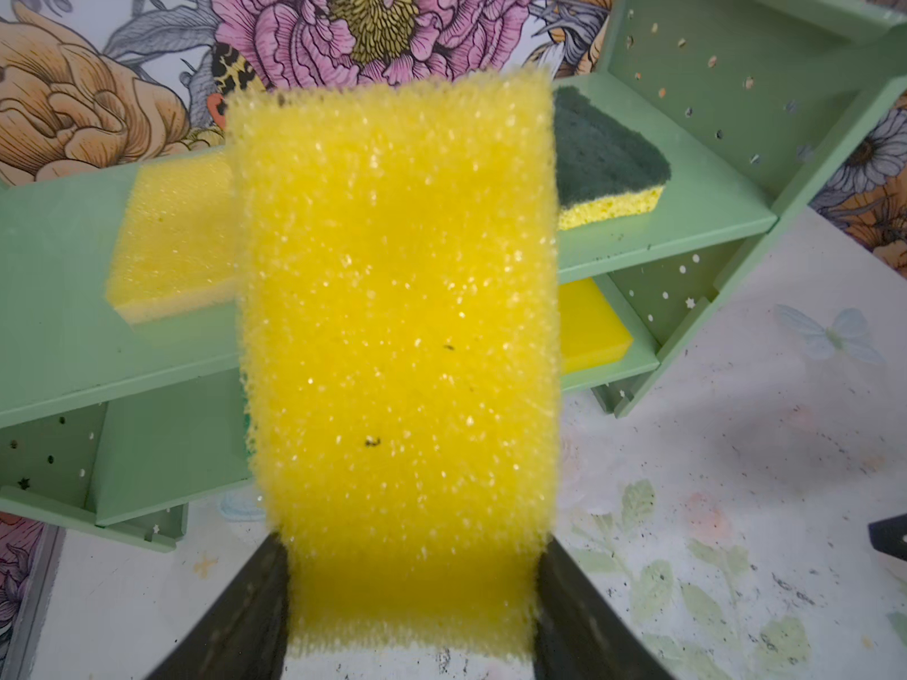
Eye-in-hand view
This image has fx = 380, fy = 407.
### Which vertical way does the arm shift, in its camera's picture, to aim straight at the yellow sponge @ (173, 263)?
up

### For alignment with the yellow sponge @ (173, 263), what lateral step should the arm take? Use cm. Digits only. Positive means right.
-12.2

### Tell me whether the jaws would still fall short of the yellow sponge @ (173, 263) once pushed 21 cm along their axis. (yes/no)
no

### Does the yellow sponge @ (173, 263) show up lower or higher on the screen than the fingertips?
higher

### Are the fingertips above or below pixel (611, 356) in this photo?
below

